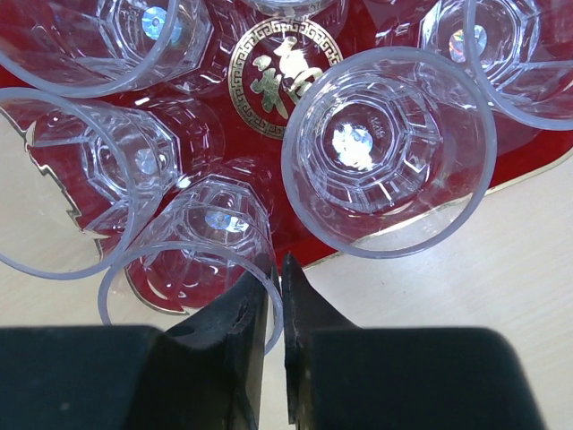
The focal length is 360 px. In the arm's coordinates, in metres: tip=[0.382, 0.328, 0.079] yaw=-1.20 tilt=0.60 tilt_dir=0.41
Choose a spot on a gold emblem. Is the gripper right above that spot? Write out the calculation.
Gold emblem: pixel (295, 75)
Where the gripper would land: (280, 234)
Gap right in the image ≈ 0.009 m
Gap up in the image ≈ 0.078 m
Image right, in the arm's axes = (cos(yaw), sin(yaw)) = (cos(-1.20), sin(-1.20)) = (0.362, -0.932)
Image up, in the arm's axes = (-sin(yaw), cos(yaw)) = (0.932, 0.362)
Move = gap right × image right + gap up × image up = 0.009 × (0.362, -0.932) + 0.078 × (0.932, 0.362) = (0.076, 0.020) m
Goal = tip + move = (0.382, 0.328) + (0.076, 0.020) = (0.458, 0.348) m
Distance to move = √(0.076² + 0.020²) = 0.079 m
Lined up (within 0.02 m)? 0.079 ≥ 0.02, so no
